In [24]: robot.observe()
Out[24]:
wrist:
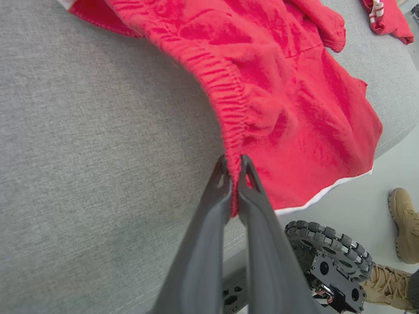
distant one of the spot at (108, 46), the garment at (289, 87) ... garment at (289, 87)
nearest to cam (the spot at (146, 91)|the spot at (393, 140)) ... spot at (146, 91)
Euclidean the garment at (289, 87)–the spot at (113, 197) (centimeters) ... 17
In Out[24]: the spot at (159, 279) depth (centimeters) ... 14
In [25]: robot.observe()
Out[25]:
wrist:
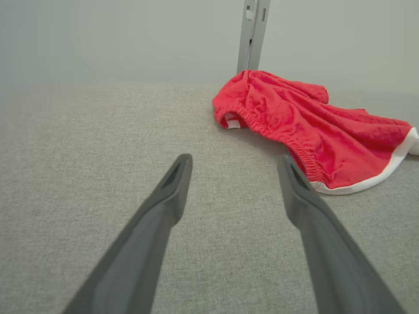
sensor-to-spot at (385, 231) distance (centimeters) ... 19
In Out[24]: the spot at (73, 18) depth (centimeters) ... 14
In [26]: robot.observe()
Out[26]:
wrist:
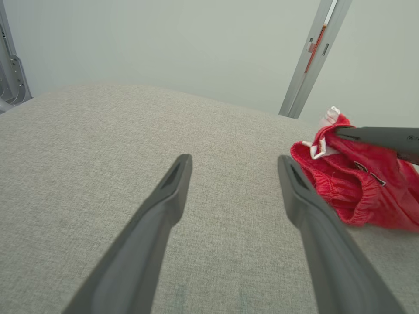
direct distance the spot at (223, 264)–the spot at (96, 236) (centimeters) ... 11
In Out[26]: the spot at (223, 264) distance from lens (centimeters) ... 18
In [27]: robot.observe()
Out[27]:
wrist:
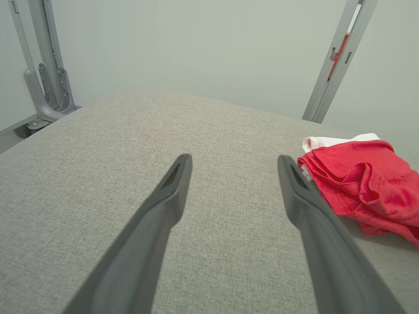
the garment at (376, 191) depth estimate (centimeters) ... 20
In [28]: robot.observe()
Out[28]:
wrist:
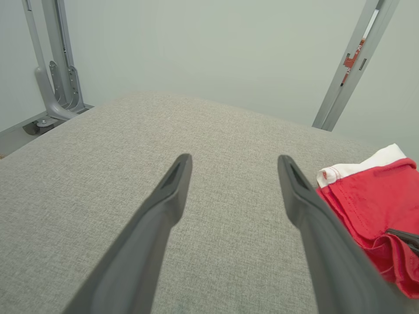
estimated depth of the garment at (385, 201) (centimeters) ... 21
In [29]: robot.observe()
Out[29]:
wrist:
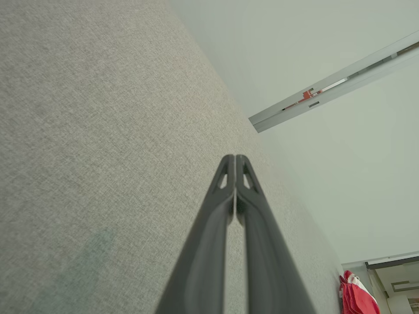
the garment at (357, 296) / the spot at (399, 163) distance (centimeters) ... 55
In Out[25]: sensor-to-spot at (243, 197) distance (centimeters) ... 21
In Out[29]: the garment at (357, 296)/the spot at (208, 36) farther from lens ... spot at (208, 36)
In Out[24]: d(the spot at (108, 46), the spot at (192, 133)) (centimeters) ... 8
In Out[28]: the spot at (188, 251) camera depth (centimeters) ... 20
